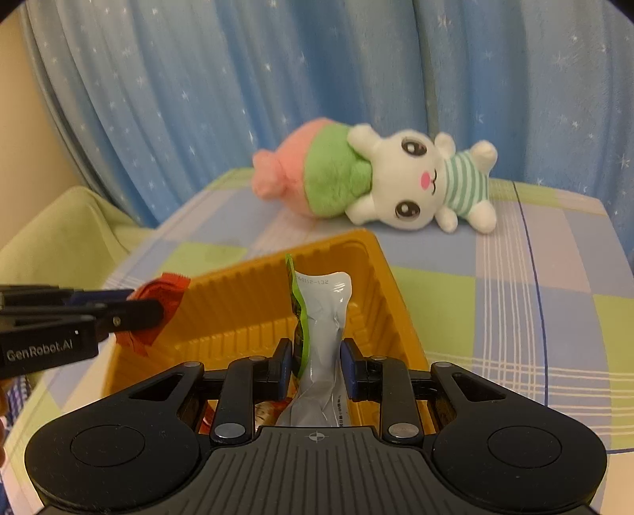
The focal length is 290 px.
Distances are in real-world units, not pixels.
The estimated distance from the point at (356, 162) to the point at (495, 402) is thirteen inches.
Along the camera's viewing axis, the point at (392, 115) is seventeen inches out.
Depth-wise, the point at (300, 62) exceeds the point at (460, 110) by three inches.
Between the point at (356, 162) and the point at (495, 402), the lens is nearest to the point at (495, 402).
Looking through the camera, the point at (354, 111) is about twenty-three inches away.
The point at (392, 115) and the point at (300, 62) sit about nine inches from each other.
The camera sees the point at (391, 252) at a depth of thirteen inches.
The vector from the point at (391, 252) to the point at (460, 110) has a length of twelve inches.
